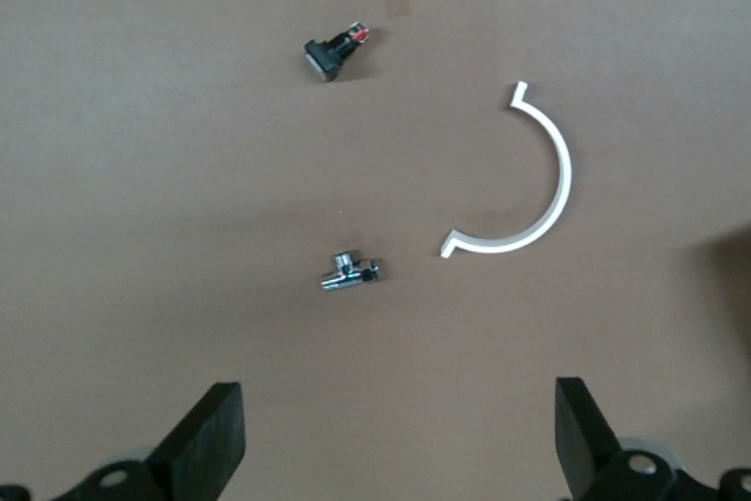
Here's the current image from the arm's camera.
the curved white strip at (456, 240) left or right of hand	Right.
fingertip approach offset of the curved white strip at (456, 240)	15 in.
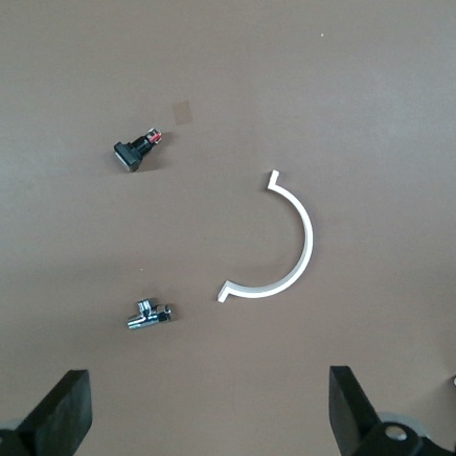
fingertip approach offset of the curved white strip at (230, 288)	15 in.
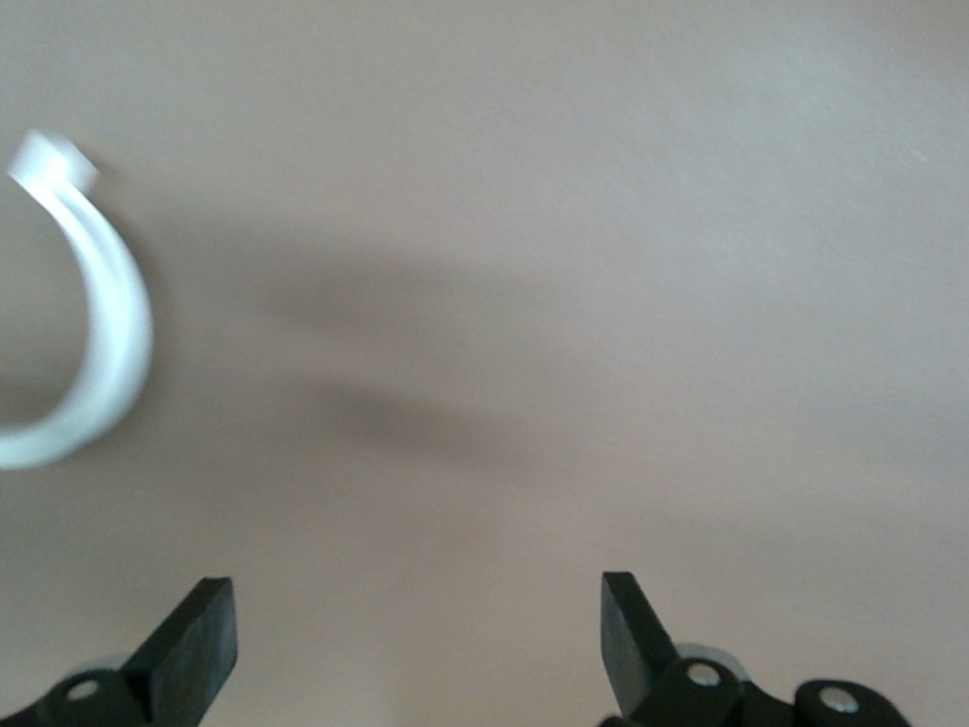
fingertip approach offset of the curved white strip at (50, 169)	6 in.
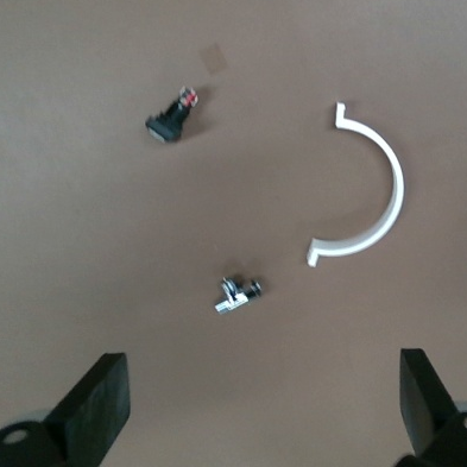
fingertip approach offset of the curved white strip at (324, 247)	15 in.
